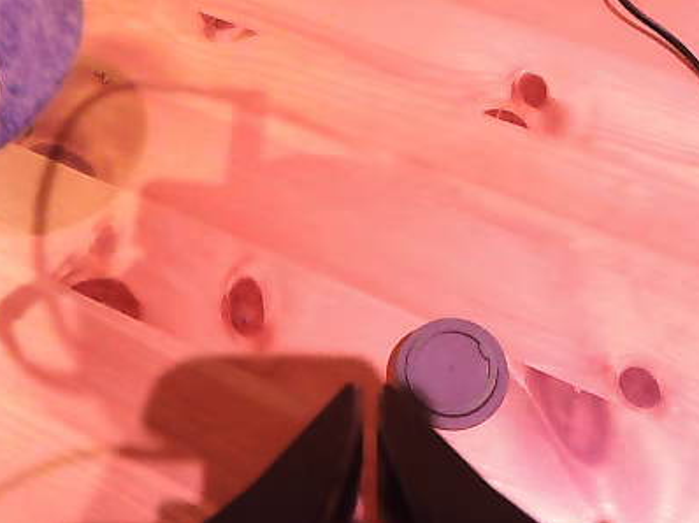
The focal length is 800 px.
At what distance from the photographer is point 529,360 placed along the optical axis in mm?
299

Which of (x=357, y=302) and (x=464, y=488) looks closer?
(x=464, y=488)

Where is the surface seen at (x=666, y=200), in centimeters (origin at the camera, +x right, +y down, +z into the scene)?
(12.5, -2.4, 31.5)

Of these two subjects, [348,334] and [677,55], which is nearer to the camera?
[348,334]

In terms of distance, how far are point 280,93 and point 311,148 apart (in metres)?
0.032

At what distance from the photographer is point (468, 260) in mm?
315

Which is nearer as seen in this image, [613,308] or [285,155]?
[613,308]

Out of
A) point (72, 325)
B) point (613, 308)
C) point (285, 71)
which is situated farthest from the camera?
point (285, 71)

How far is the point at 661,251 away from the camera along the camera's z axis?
1.011 feet

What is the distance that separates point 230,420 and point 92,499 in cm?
5.7

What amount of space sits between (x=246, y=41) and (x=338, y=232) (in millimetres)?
106

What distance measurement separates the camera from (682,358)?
293 millimetres

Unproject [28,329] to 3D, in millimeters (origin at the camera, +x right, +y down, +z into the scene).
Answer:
(-129, 27, 326)

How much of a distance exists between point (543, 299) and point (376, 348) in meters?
0.067

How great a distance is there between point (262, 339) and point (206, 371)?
0.97 inches

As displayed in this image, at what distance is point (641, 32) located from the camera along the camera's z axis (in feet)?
1.127

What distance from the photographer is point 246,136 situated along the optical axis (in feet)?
1.136

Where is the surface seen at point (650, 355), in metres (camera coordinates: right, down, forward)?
(0.111, 0.035, 0.295)

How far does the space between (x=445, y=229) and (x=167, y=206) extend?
11.8 cm

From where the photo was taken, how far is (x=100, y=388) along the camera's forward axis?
1.029 ft

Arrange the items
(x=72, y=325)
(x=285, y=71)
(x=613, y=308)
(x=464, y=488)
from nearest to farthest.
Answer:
(x=464, y=488) → (x=613, y=308) → (x=72, y=325) → (x=285, y=71)

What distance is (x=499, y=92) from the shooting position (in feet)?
1.117

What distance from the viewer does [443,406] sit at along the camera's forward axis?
10.31 inches
